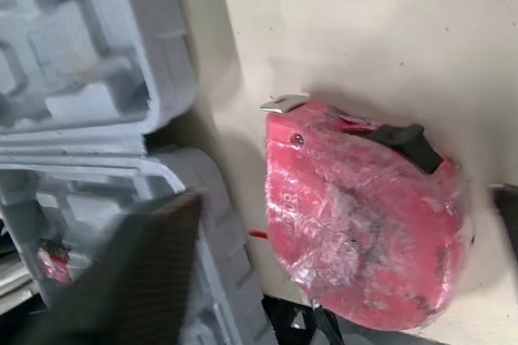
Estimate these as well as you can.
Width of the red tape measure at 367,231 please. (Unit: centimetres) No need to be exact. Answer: 5 centimetres
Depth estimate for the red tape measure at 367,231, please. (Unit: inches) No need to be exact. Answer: 4 inches
